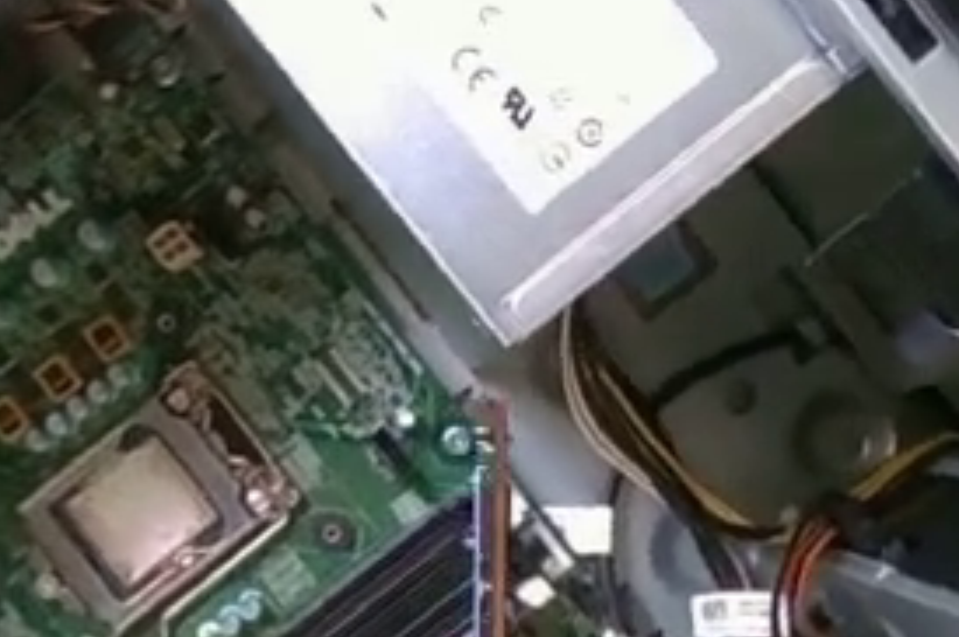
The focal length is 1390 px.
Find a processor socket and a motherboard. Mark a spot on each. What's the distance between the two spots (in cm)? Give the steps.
Processor socket: at (180, 495), depth ≈ 38.6 cm
Motherboard: at (15, 572), depth ≈ 39.3 cm
Offset across the image ≈ 5.3 cm
Depth offset = 39.3 - 38.6 = 0.7 cm
Straight-line distance = sqrt(offset across the image^2 + depth offset^2) = sqrt(5.3^2 + 0.7^2) = 5.3 cm
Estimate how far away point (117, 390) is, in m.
0.388
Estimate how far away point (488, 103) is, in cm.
24.3
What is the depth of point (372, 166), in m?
0.245
